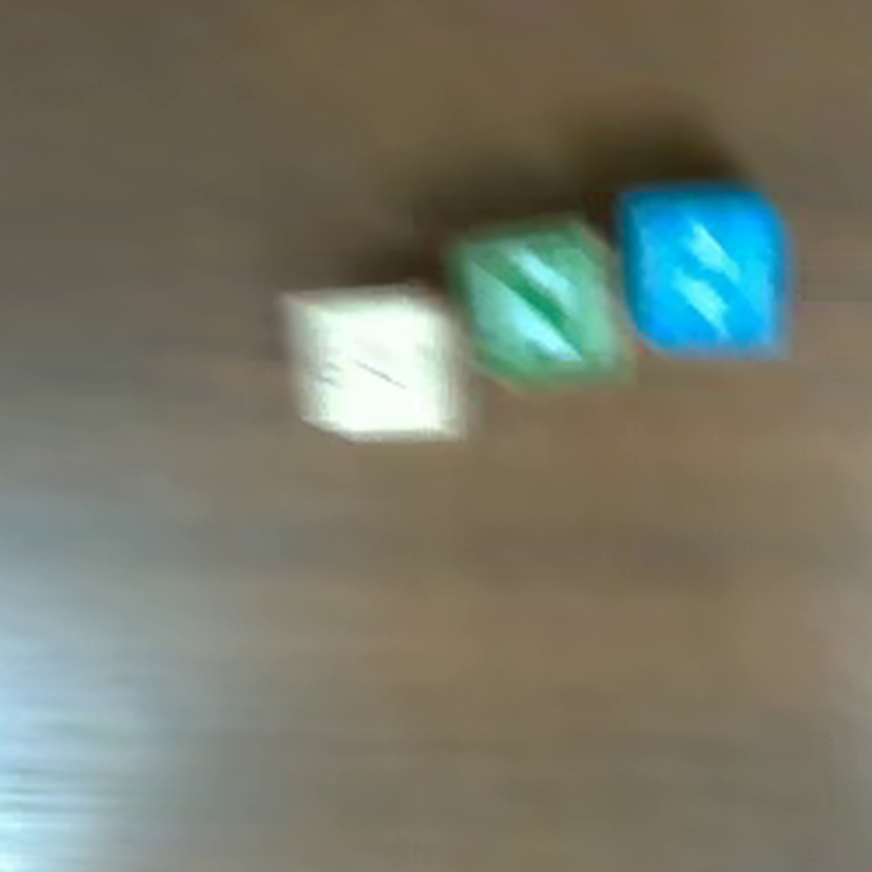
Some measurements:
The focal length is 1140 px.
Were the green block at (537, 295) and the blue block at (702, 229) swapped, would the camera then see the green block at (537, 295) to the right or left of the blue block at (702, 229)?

right

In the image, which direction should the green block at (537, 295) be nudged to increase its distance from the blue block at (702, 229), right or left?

left

